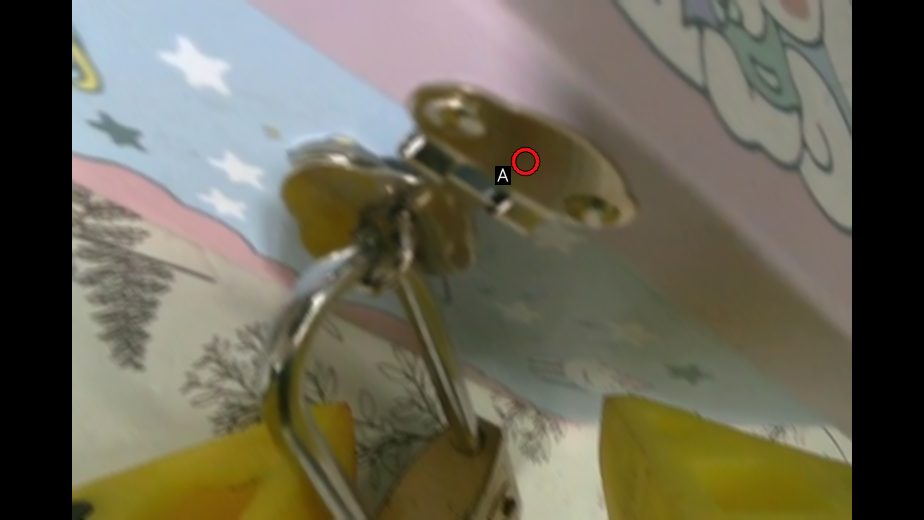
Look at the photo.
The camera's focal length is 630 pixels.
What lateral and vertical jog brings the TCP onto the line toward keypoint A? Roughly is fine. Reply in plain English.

The offset is 0 inches to the right and 2 inches up.

